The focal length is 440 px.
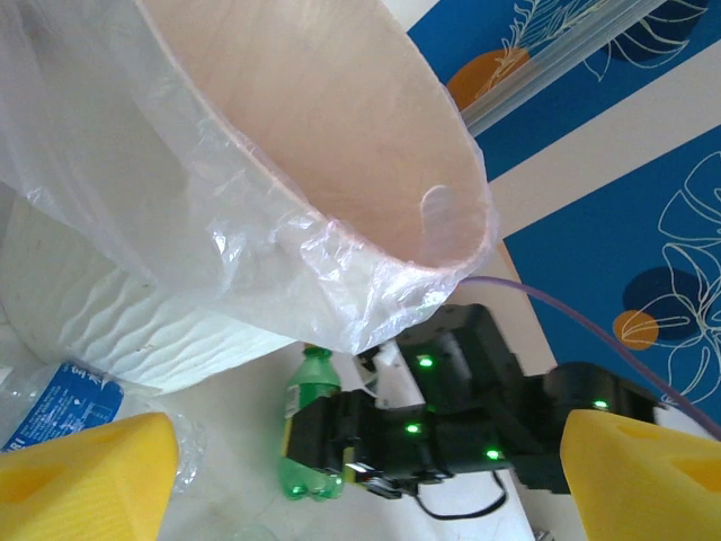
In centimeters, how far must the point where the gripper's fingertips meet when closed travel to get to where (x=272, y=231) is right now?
9.3

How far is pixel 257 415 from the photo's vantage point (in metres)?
0.447

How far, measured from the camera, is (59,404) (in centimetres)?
28.0

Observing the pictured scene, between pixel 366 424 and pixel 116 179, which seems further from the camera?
pixel 366 424

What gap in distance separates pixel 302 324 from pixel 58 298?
172 millimetres

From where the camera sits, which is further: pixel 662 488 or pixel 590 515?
pixel 590 515

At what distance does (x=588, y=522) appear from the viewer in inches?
3.35

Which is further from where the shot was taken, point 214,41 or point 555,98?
point 555,98

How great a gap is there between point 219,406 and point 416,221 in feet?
0.840

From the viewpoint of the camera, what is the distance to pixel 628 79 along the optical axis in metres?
0.696

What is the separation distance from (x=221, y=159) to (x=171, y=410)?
313 millimetres

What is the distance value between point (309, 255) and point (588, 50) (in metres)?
0.768

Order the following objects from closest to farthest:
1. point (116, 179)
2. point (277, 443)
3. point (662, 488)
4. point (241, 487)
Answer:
1. point (662, 488)
2. point (116, 179)
3. point (241, 487)
4. point (277, 443)

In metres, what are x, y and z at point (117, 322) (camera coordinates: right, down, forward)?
(-0.143, 0.031, 0.259)

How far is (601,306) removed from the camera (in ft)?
2.326

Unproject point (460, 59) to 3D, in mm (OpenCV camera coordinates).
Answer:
(159, -338, 708)

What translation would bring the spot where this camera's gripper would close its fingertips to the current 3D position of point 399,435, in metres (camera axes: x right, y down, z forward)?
(0.028, 0.094, 0.251)

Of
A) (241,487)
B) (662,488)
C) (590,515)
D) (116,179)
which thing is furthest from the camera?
(241,487)

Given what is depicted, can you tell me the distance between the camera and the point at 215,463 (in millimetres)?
396

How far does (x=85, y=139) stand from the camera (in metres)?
0.166

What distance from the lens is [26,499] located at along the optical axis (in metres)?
0.062

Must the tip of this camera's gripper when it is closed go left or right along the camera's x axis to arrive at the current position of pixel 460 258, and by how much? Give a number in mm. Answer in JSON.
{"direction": "right", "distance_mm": 54}

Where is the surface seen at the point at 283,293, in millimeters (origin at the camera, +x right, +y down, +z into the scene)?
(-33, 10, 190)

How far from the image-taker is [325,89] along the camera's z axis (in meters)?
0.383

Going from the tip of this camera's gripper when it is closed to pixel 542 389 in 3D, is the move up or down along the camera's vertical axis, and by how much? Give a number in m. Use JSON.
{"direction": "down", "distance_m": 0.046}

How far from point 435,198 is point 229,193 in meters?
0.219

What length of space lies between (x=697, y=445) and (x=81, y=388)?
33.3 cm
